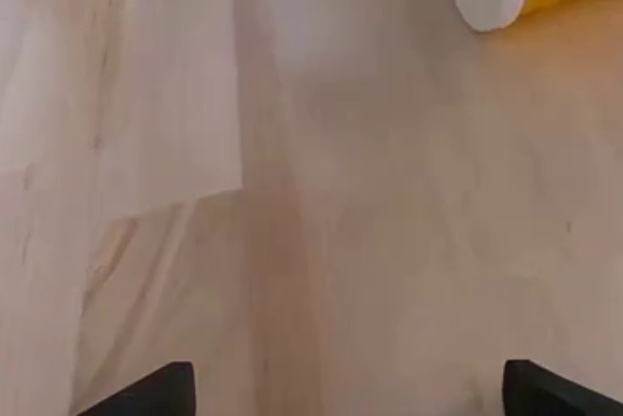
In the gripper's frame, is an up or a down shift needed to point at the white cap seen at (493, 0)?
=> up
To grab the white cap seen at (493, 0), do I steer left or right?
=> right
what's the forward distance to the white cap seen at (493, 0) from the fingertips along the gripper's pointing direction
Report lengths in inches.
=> 3.4
